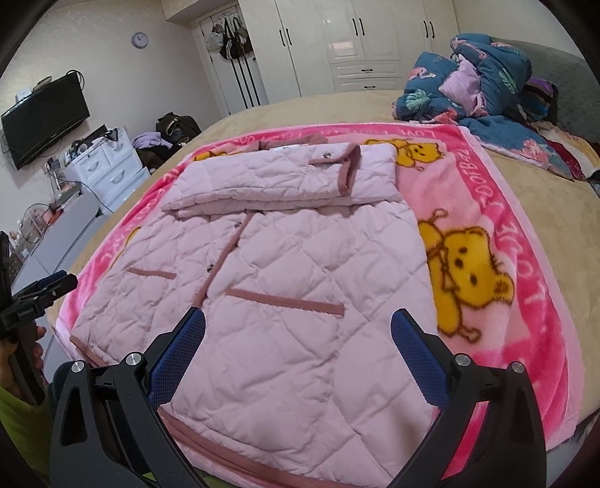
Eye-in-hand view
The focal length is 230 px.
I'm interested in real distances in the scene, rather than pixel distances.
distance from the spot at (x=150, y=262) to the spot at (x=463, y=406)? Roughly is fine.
17 inches

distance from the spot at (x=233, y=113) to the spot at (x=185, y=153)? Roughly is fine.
106 inches

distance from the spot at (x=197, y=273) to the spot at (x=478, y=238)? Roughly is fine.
16 inches

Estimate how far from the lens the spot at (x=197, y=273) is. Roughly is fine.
12 inches

